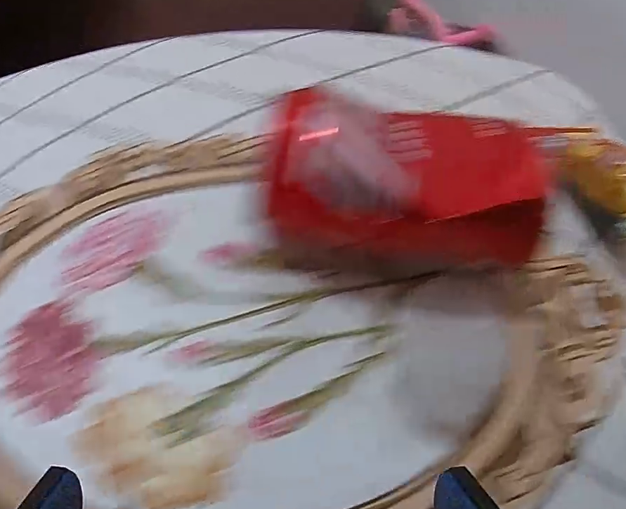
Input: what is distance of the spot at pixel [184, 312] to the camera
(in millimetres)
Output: 154 mm
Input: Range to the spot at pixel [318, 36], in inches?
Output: 11.2 in
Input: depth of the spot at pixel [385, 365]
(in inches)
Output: 6.0 in
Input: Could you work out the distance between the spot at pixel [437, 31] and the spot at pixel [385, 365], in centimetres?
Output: 93.2 cm
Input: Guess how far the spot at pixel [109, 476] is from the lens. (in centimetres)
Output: 11.7 cm
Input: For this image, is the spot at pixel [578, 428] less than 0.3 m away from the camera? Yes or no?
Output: yes
